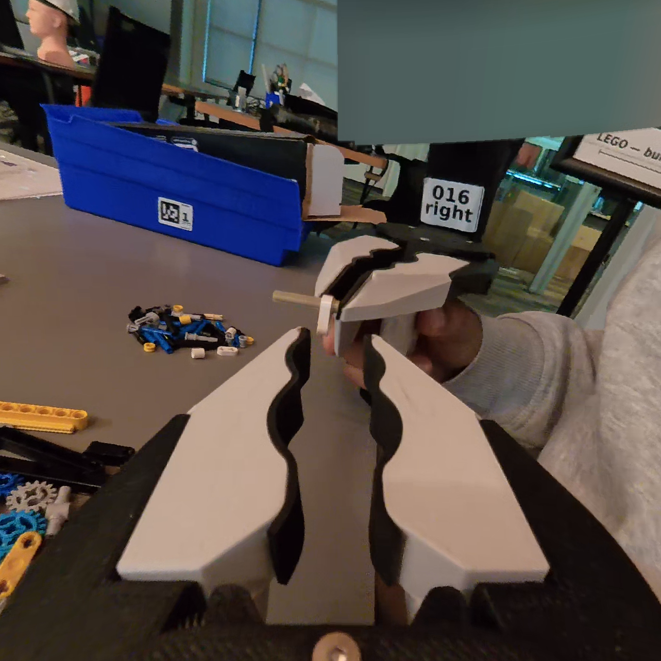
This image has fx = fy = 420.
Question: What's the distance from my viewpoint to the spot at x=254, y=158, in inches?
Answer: 20.8

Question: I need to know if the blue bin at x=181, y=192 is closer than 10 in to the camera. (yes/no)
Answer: No.

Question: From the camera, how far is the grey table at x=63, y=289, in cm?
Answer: 35.1

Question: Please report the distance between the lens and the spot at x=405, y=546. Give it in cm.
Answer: 6.6

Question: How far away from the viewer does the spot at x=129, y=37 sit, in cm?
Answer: 215.1

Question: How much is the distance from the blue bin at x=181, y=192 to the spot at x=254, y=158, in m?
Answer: 0.098

